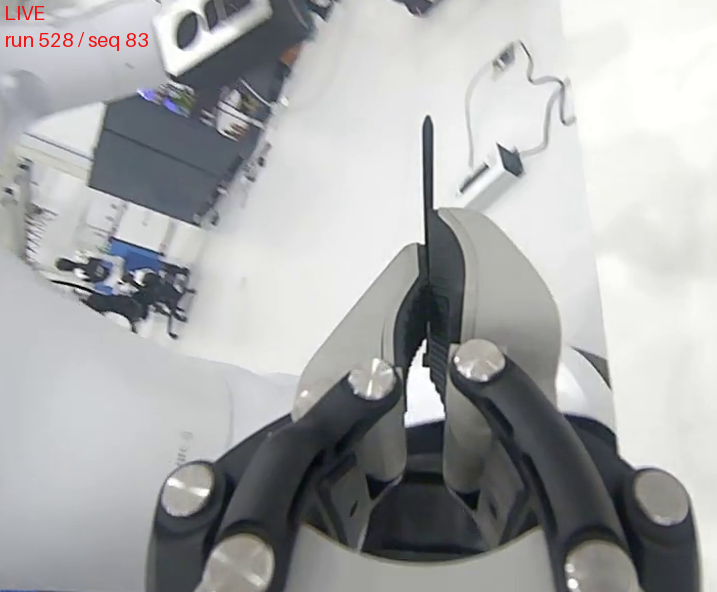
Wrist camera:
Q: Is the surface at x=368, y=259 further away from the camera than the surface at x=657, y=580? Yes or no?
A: Yes.
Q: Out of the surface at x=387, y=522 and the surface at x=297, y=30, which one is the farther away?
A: The surface at x=387, y=522.
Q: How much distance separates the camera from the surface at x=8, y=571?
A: 37.8 cm.
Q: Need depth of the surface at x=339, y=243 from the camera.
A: 247.9 cm.
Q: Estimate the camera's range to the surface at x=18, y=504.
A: 36.4 cm.
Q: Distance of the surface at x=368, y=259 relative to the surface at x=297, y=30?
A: 195.0 cm.
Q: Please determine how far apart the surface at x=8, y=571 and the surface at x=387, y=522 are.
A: 63.6 cm.
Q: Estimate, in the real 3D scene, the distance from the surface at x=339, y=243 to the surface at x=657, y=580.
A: 243.9 cm.
